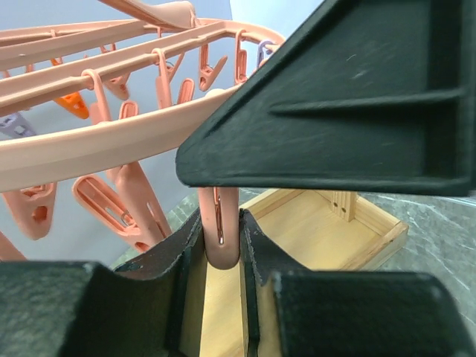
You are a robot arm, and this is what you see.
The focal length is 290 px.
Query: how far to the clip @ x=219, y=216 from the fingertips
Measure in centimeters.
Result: 3.6
